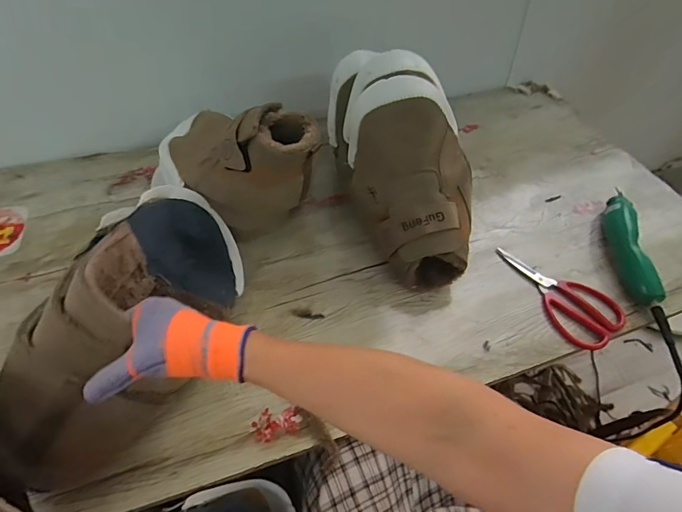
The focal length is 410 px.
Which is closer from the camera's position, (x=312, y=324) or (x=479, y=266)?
(x=312, y=324)

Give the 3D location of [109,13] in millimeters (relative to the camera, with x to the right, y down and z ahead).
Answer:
(-390, -409, 685)

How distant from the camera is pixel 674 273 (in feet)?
2.019

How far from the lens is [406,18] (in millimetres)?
925

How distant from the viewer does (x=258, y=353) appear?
34.9 centimetres

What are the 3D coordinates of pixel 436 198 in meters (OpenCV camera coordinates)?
(0.127, -0.077, 0.540)

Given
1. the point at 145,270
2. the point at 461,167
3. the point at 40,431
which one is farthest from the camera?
the point at 461,167

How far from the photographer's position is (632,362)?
1.061 metres

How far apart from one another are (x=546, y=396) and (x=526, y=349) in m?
0.588

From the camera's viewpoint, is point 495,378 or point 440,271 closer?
point 495,378

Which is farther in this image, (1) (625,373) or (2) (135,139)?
(1) (625,373)

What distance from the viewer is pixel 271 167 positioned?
0.495 m

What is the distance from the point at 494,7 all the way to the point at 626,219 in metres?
0.545

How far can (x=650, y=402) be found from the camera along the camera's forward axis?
1.030 metres

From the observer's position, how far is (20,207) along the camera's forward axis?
65.0 cm

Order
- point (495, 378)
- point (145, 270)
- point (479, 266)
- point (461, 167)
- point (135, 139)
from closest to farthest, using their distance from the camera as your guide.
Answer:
point (145, 270) < point (495, 378) < point (461, 167) < point (479, 266) < point (135, 139)

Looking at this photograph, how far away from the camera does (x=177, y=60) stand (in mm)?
747

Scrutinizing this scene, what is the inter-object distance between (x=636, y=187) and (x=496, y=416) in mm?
722

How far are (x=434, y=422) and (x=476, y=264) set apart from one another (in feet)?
1.206

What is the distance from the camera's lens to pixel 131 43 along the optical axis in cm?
71.6

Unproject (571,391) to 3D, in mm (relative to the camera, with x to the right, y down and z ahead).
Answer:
(578, 341, 1021)

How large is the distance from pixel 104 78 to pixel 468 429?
31.58 inches

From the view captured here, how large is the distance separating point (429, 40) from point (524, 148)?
1.170 ft
